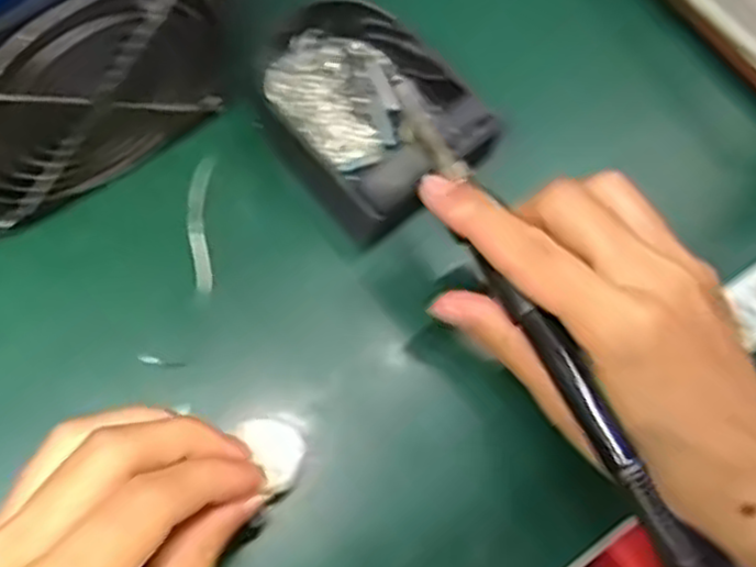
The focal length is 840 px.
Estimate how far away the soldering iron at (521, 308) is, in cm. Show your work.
Edges: (395, 94), (692, 557)
Real span across the view ≈ 19.7 cm
Span in the image = √((692 − 395)² + (557 − 94)²) = 550 px
Distance = focal length × real span ÷ span in the image = 840 × 19.7 ÷ 550 = 30.1 cm
